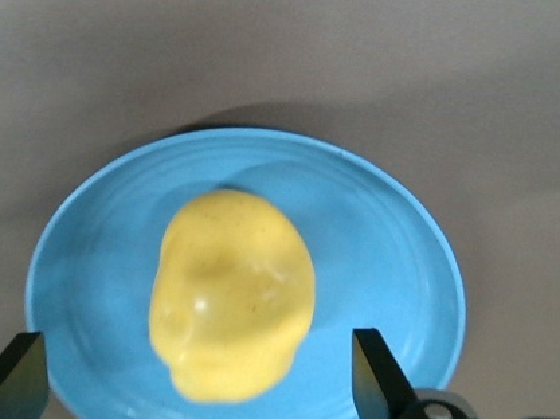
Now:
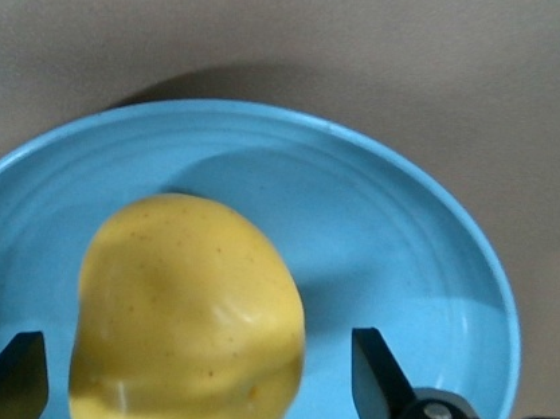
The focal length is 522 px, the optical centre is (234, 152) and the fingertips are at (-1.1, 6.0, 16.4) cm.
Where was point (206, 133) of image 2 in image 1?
[253, 149]
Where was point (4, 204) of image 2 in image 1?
[107, 190]
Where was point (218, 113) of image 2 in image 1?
[264, 136]
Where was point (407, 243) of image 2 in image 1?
[392, 238]
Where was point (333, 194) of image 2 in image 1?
[342, 198]
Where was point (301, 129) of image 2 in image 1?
[323, 152]
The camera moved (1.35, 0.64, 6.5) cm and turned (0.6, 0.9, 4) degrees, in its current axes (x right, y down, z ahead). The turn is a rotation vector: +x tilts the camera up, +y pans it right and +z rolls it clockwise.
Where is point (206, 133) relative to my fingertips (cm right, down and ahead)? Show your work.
In image 1: (253, 149)
Lens distortion: small
With the camera's turn undone = (253, 149) rotated by (-0.6, -0.9, -4) degrees = (245, 153)
Disparity in x = 245 - 206 = 39 px
Pixels from centre = 245 - 234 = 11 px
Depth = (focal length * move right - pixels from centre * move ahead) / disparity = (522 * 1.35 - 11 * 6.5) / 39 = (704.7 - 71.5) / 39 = 633.2 / 39 = 16.2 cm
Right of the camera = (x - centre x) * depth / focal length = (206 - 234) * 16.2 / 522 = -0.9 cm
Down from the camera = (y - centre y) * depth / focal length = (133 - 152) * 16.2 / 522 = -0.6 cm
From the fingertips = (right, down, depth) - fingertips = (-0.9, -0.6, 16.2) - (-1.1, 6.0, 16.4) = (0.2, -6.6, -0.2) cm
Between the fingers? no
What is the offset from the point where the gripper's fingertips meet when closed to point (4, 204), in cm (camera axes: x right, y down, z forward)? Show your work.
In image 1: (107, 190)
Lens distortion: small
With the camera's turn undone = (107, 190) rotated by (-0.6, -0.9, -4) degrees = (101, 205)
Disparity in x = 101 - 4 = 97 px
Pixels from centre = 101 - 234 = -133 px
Depth = (focal length * move right - pixels from centre * move ahead) / disparity = (522 * 1.35 - (-133) * 6.5) / 97 = (704.7 - (-864.5)) / 97 = 1569.2 / 97 = 16.2 cm
Right of the camera = (x - centre x) * depth / focal length = (4 - 234) * 16.2 / 522 = -7.1 cm
Down from the camera = (y - centre y) * depth / focal length = (204 - 152) * 16.2 / 522 = 1.6 cm
From the fingertips = (right, down, depth) - fingertips = (-7.1, 1.6, 16.2) - (-1.1, 6.0, 16.4) = (-6.0, -4.4, -0.2) cm
Between the fingers? no
